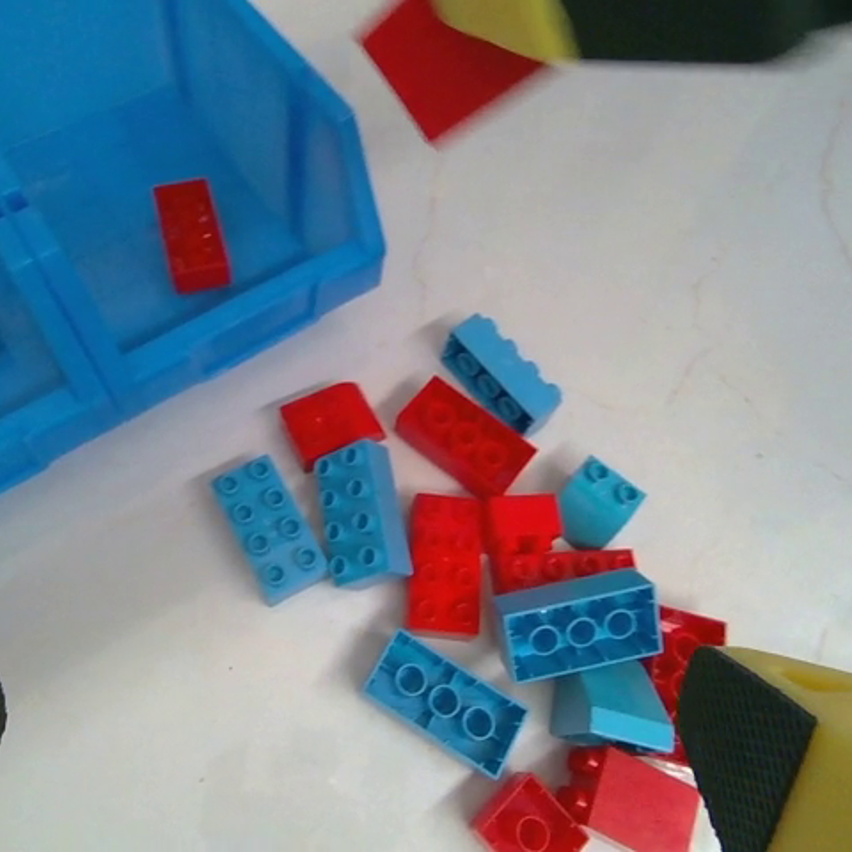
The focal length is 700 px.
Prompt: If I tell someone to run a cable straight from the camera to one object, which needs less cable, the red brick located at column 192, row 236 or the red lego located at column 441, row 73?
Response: The red lego.

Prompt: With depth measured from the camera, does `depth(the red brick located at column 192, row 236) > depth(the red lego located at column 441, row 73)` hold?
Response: Yes.

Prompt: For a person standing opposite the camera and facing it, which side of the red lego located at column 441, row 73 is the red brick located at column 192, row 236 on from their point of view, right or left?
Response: Right.

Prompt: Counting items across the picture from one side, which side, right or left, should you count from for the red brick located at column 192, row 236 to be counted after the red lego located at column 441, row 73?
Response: Right.

